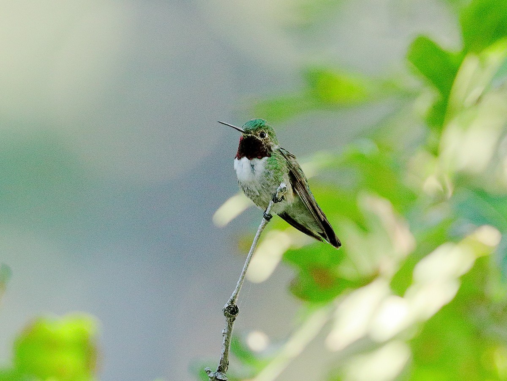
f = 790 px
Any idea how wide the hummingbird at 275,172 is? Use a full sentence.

To fit around the hummingbird at 275,172, the fingers should spread 3 centimetres.

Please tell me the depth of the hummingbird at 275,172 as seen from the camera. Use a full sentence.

The estimated depth of the hummingbird at 275,172 from the camera is 39 centimetres.

